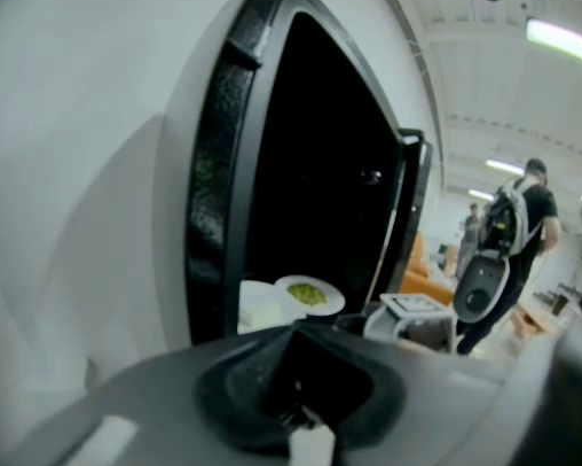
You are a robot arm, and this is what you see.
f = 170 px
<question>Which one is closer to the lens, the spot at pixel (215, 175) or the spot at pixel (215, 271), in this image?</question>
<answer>spot at pixel (215, 175)</answer>
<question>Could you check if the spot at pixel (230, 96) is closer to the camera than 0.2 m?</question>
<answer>yes</answer>
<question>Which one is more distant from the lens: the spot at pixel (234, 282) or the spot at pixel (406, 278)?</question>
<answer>spot at pixel (406, 278)</answer>
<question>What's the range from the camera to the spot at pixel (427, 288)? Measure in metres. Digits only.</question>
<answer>0.980</answer>
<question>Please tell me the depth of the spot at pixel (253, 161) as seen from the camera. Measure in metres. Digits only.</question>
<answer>0.089</answer>
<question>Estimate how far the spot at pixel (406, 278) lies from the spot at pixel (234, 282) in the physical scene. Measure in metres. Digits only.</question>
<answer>1.364</answer>
